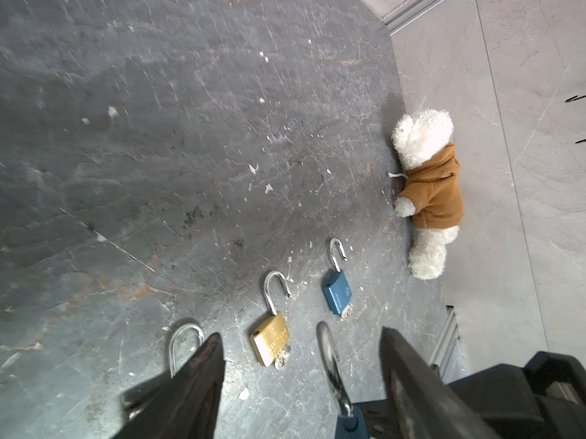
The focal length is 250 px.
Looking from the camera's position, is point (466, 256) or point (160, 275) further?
point (466, 256)

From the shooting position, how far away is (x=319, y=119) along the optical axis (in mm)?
330

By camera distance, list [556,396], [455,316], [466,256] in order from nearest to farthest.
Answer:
[556,396], [466,256], [455,316]

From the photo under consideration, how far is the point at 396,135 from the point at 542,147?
329 mm

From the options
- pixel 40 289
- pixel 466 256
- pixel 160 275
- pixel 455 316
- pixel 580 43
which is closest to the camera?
pixel 40 289

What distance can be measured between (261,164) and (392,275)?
1.005 ft

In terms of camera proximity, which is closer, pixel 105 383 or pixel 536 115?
pixel 105 383

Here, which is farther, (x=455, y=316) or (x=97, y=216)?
(x=455, y=316)

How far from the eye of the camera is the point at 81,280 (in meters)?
0.15

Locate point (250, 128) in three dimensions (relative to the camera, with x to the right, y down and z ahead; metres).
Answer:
(-0.042, -0.086, 0.246)

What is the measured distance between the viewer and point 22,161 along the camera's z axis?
0.14 m

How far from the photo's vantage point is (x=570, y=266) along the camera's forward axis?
48.7cm

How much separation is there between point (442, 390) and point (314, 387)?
0.776 feet

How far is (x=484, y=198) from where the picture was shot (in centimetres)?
56.9

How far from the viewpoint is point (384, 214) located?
0.44 meters

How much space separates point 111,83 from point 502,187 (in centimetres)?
71.3

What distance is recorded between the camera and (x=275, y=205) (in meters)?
0.26

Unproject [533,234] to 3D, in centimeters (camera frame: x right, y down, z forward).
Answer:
(53.2, 3.1, 51.8)

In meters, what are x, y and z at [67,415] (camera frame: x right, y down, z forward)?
(-0.117, 0.095, 0.139)

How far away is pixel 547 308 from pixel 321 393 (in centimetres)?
59.0

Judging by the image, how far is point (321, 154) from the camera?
32.3 cm

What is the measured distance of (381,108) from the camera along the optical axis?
49.1 centimetres

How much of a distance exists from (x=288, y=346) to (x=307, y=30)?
1.237ft
